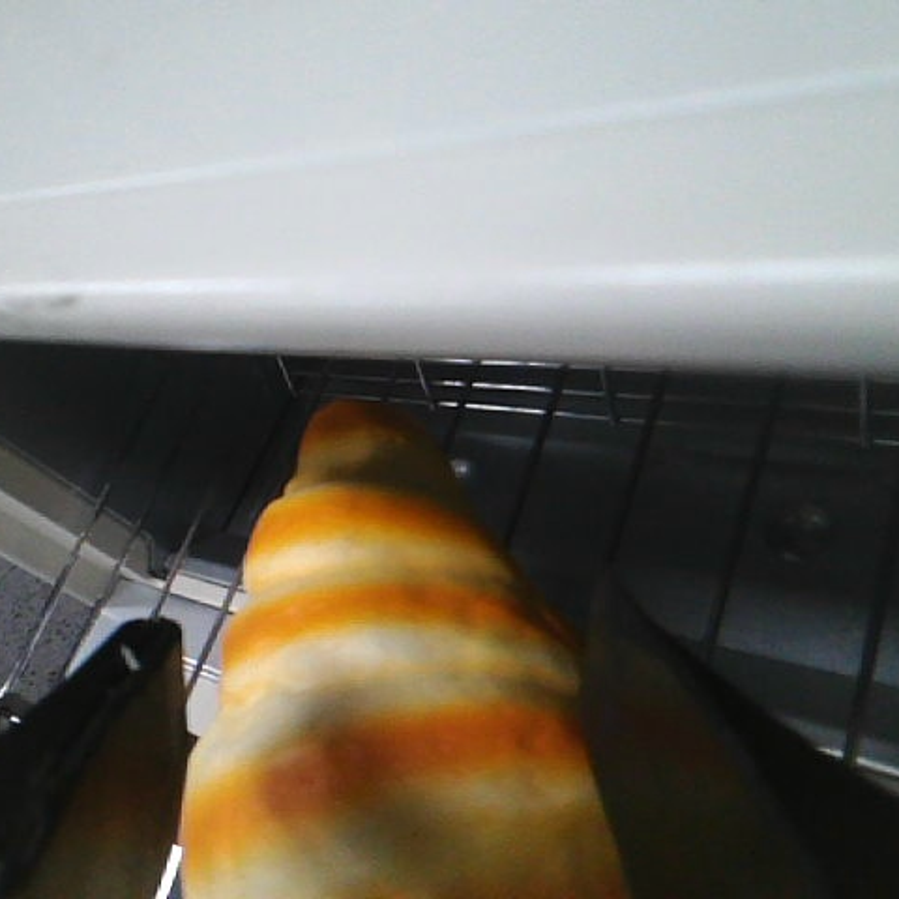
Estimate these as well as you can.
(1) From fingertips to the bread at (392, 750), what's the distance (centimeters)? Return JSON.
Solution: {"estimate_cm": 0.8}
